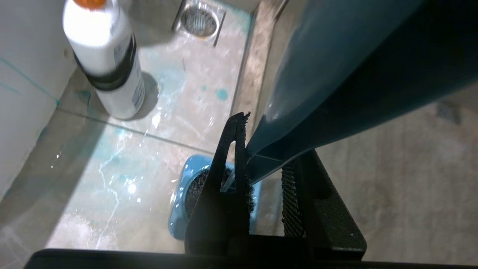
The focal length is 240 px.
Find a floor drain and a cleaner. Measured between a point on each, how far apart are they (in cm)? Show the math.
Floor drain: pixel (199, 21), depth ≈ 57.1 cm
Cleaner: pixel (108, 63), depth ≈ 28.2 cm
Gap across the image ≈ 19.5 cm
Depth gap = 57.1 - 28.2 = 28.9 cm
Total distance = sqrt(gap across the image^2 + depth gap^2) = sqrt(19.5^2 + 28.9^2) = 34.9 cm
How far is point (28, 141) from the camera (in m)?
0.385
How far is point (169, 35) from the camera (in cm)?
54.0
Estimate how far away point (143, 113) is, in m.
0.468
